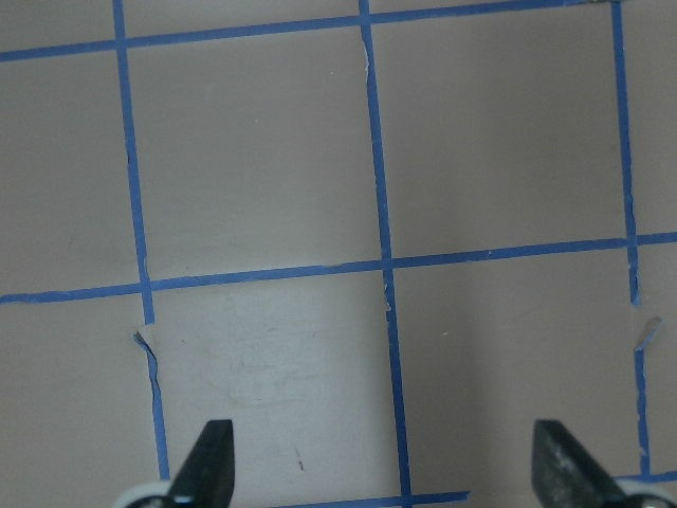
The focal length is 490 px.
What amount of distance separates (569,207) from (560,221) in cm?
1.6

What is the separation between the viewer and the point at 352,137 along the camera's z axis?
1.567ft

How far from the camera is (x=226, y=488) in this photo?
0.453 ft

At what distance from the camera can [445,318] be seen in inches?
19.09

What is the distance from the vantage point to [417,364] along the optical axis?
0.49 meters

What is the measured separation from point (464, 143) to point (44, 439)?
0.51 meters

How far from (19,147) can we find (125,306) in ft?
0.61

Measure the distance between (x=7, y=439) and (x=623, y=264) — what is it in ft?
2.10

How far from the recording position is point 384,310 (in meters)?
0.48

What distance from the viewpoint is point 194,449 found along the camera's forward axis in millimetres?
128

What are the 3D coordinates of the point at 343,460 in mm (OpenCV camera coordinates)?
(0, 209, 492)

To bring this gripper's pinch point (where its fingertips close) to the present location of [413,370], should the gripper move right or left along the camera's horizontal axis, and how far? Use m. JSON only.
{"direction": "right", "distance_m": 0.058}

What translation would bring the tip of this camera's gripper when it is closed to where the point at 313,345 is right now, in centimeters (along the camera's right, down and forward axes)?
(-4.1, 3.4, 32.7)

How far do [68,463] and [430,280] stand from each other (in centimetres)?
40.9

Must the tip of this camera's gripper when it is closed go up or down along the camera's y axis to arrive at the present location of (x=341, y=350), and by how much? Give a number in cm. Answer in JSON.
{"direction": "down", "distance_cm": 3.9}

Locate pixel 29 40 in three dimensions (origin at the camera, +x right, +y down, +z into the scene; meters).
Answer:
(-0.307, -0.208, 0.475)

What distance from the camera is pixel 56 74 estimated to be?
476 millimetres

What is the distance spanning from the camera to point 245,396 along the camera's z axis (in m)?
0.49

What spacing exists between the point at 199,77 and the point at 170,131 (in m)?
0.06

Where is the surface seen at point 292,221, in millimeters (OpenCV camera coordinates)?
(-50, -31, 481)

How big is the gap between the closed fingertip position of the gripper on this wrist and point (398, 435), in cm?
35.5

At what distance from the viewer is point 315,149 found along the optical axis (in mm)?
478
